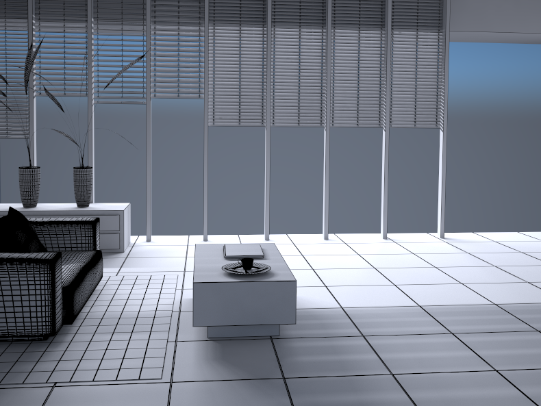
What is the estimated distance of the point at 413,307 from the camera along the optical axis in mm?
4651

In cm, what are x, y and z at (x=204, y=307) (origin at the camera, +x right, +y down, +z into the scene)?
(-41, 64, 382)

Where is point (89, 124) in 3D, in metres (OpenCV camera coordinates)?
(-2.05, -0.88, 6.78)

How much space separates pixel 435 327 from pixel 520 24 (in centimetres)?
499

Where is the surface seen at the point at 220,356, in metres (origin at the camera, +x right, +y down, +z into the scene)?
(-0.30, 0.90, 3.65)

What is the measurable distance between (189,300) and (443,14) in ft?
15.5

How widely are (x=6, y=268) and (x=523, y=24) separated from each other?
6713 millimetres

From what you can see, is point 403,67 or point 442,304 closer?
point 442,304

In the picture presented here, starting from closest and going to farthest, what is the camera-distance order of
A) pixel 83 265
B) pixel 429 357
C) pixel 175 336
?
pixel 429 357 → pixel 175 336 → pixel 83 265

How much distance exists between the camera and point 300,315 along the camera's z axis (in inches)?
174

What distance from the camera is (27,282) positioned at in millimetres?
3671

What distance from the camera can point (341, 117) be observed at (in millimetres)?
7205

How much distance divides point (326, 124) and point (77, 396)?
4.70m

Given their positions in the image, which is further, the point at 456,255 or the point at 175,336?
the point at 456,255

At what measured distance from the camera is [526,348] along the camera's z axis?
3.82 m

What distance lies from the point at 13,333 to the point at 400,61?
17.5 feet

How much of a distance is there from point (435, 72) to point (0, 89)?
201 inches

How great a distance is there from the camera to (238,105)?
7052 mm

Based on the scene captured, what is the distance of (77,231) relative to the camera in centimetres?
505

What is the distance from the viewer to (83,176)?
646 centimetres

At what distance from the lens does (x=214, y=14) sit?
22.6 ft

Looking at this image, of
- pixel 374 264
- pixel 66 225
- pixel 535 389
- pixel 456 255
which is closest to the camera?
pixel 535 389

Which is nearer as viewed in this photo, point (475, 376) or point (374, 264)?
point (475, 376)
